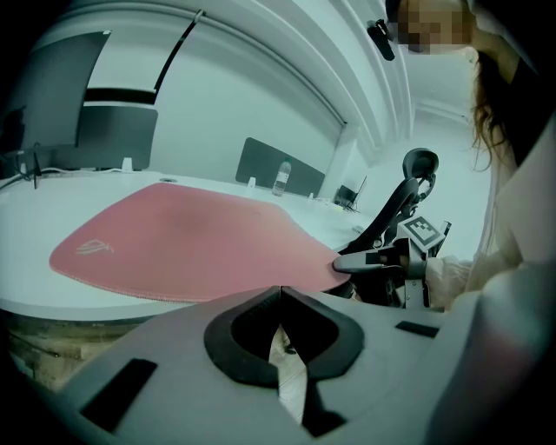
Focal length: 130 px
Compute the norm of the vector from the spot at column 325, row 251 to the spot at column 336, row 263. In millimetres, please.
69
What's the distance to the mat @ column 183, row 239 from the camera position in millimetres?
161
Camera-to-spot at column 178, row 184 range in millimetres?
380
